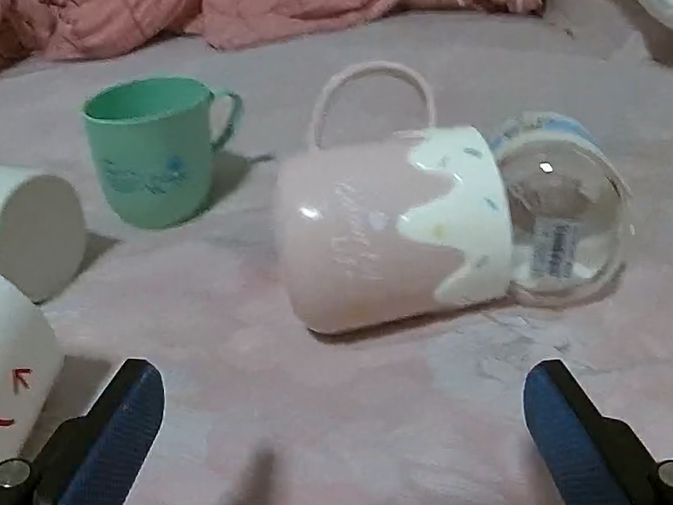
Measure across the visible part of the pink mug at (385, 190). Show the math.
True span ≈ 9.1 cm
Opposite edges: (275, 213), (496, 168)
Span in pixels = √((496 - 275)² + (213 - 168)²) = 226 px
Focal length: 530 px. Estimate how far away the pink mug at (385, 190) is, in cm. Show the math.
Distance = focal length × true span / span in pixels = 530 × 9.1 / 226 = 21.3 cm
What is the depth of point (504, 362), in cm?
19.9
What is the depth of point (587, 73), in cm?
61.6
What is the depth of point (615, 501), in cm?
6.7
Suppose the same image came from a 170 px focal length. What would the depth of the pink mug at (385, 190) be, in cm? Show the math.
Distance = focal length × true span / span in pixels = 170 × 9.1 / 226 = 6.8 cm
